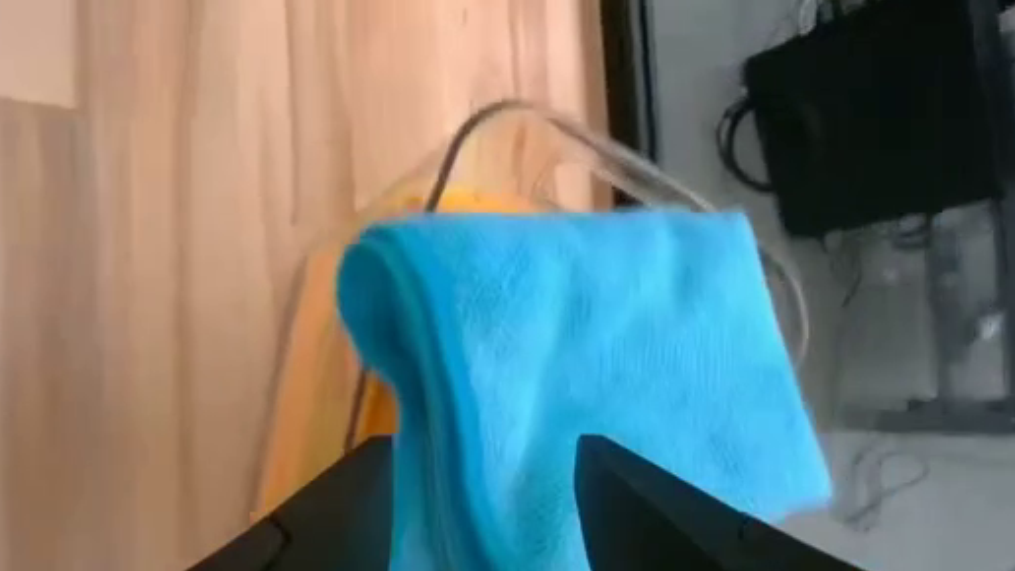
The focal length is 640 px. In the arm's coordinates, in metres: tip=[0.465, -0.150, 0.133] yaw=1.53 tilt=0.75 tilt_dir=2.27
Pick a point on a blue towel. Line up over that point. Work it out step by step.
Blue towel: pixel (577, 386)
Going straight down, the gripper lands at: (399, 451)
Offset right in the image ~ 0.036 m
Offset up in the image ~ 0.014 m
Image right, in the arm's axes = (cos(yaw), sin(yaw)) = (cos(1.53), sin(1.53)) = (0.041, 0.999)
Image up, in the arm's axes = (-sin(yaw), cos(yaw)) = (-0.999, 0.041)
Move = offset right * image right + offset up * image up = 0.036 * (0.041, 0.999) + 0.014 * (-0.999, 0.041) = (-0.013, 0.037) m
New position = tip + move = (0.465, -0.150) + (-0.013, 0.037) = (0.452, -0.113) m
Length of the move = sqrt((-0.013)**2 + 0.037**2) = 0.039 m
Lined up to begin with (within 0.02 m)? 0.039 >= 0.02, so no
